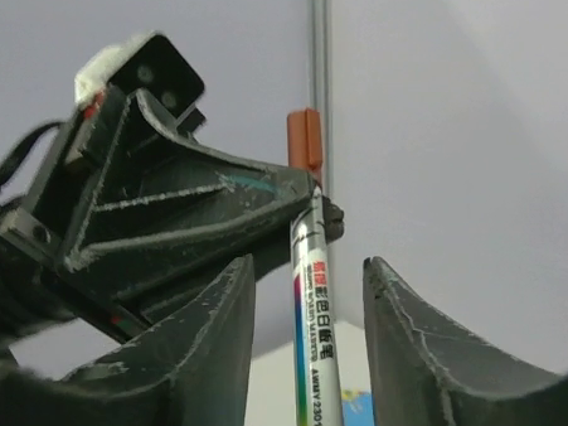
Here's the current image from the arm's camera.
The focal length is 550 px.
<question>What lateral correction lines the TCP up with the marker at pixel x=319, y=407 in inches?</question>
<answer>In the left-right direction, the marker at pixel x=319, y=407 is displaced from the claw by 0.1 inches right.</answer>
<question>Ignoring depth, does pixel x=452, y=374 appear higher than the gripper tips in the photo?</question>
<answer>No.</answer>
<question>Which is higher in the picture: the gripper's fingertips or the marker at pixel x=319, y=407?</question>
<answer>The gripper's fingertips are higher in the picture.</answer>
